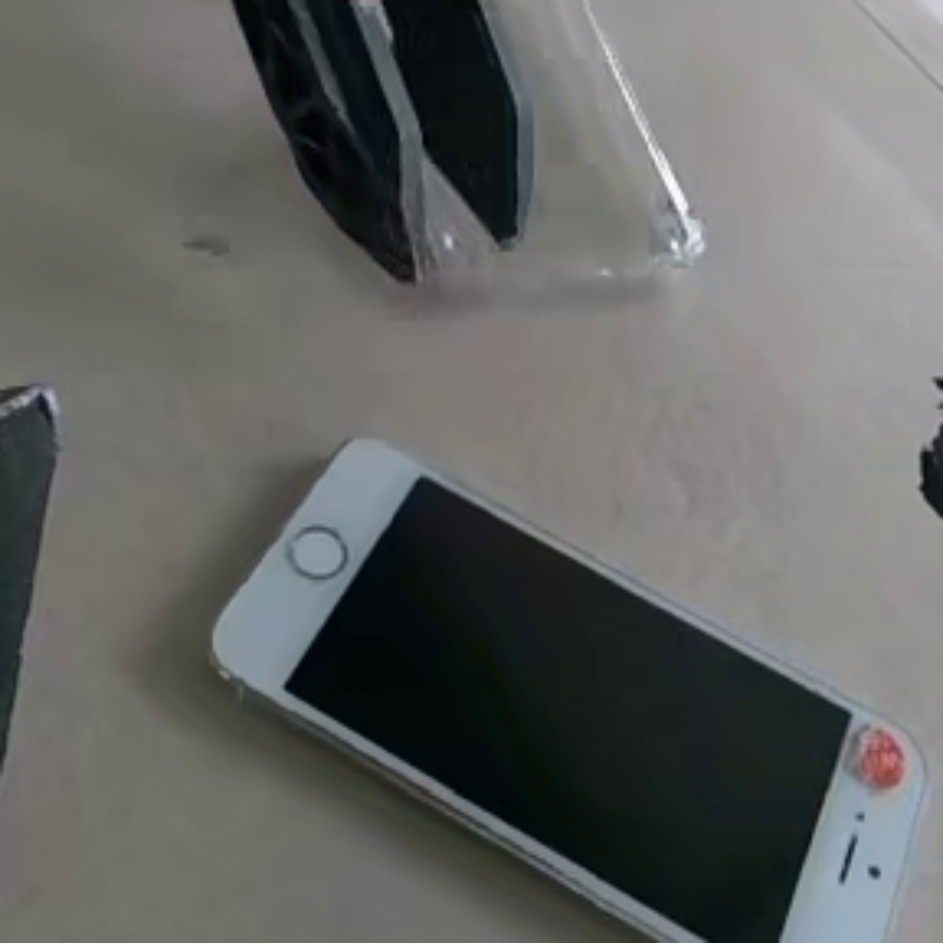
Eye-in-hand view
1. Would cropping away the left half of the photo leave the white smartphone in it?
Yes
2. Scanning the image right to left, which of the round home button at (x=315, y=551) or the white smartphone would the arm reach last?
The round home button
3. If the round home button at (x=315, y=551) were dragged vertically to the bottom of the photo, would the bottom-right quarter contain it?
No
4. If the robot must leave behind whichever item appears nearer the top of the photo, which of the round home button at (x=315, y=551) or the white smartphone does it take?
The white smartphone
